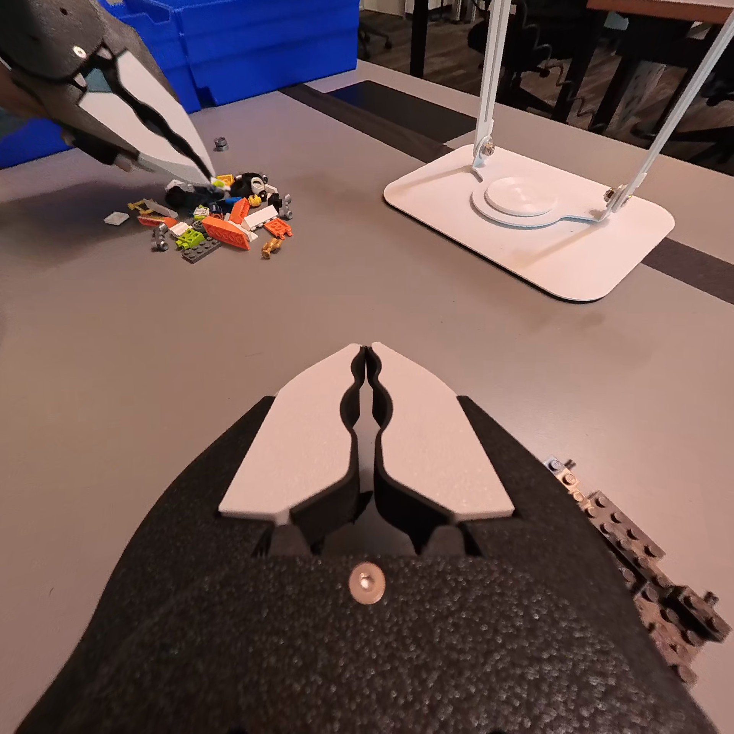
Looking at this photo, what's the depth of the point at (100, 636) (cm)?
Answer: 4.7 centimetres.
Looking at this photo, what's the depth of the point at (679, 310) (cm)?
Answer: 21.8 centimetres.
Looking at this photo, what's the depth of the point at (20, 624) (cm)?
Answer: 13.5 centimetres.
